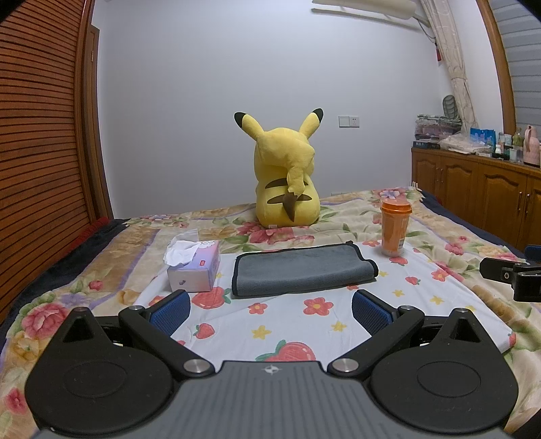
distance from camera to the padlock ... not found
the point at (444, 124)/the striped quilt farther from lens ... no striped quilt visible
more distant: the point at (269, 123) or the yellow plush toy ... the point at (269, 123)
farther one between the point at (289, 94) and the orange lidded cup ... the point at (289, 94)
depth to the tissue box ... 0.48 metres
